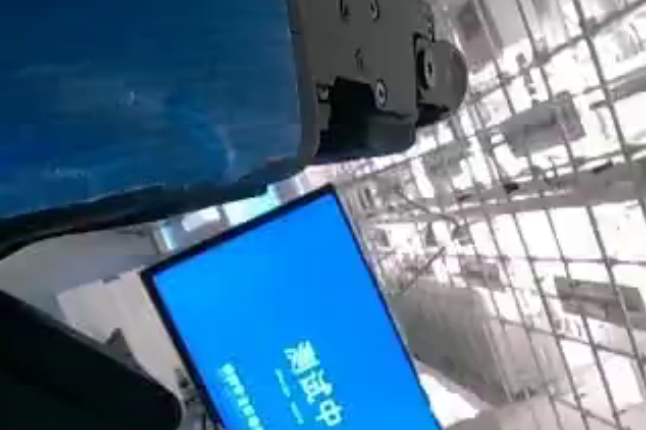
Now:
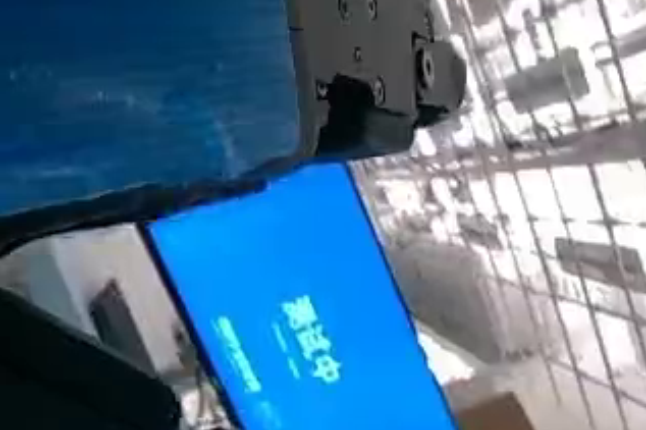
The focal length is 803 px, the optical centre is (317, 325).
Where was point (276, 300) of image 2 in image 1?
[278, 345]
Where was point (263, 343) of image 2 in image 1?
[267, 388]
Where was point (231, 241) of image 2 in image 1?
[233, 288]
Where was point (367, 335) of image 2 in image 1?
[369, 377]
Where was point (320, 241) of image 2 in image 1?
[321, 286]
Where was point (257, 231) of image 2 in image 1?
[259, 277]
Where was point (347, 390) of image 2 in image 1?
out of view
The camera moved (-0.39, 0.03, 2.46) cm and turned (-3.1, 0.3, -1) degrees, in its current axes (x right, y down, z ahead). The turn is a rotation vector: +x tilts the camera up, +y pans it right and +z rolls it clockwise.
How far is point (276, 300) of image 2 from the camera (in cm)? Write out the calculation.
In image 1: (278, 345)
Lens distortion: small
With the camera's turn undone = (278, 345) rotated by (3.1, -0.3, 1) degrees = (274, 301)
Parallax in x = 274 − 276 = -2 px, too small to triangulate
Depth by eye ≈ 136.7 cm
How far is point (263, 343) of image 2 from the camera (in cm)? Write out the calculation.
In image 1: (267, 388)
Lens distortion: small
With the camera's turn undone = (267, 388) rotated by (3.1, -0.3, 1) degrees = (262, 344)
Parallax in x = 262 − 263 = -1 px, too small to triangulate
Depth by eye ≈ 136.9 cm
